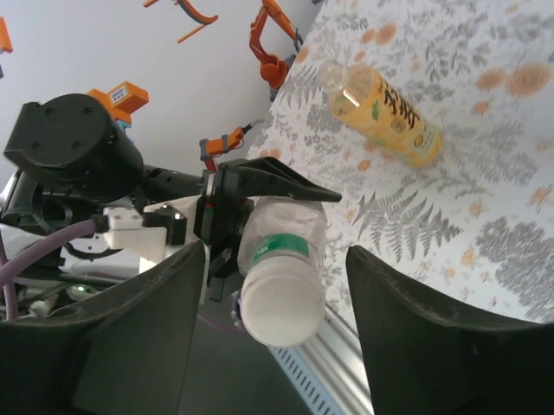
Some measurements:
If this photo were converted to a disparity image with closer points shown lighter, which would be darker, the yellow bottle at 364,101 or the white cap at 283,293? -> the yellow bottle
With image rows numbered from the top starting at zero, is the row number of the yellow bottle at 364,101 larger than that of the white cap at 283,293? -> no
If I rotate the picture 270 degrees clockwise, is the gripper below or above the yellow bottle at 364,101? -> below
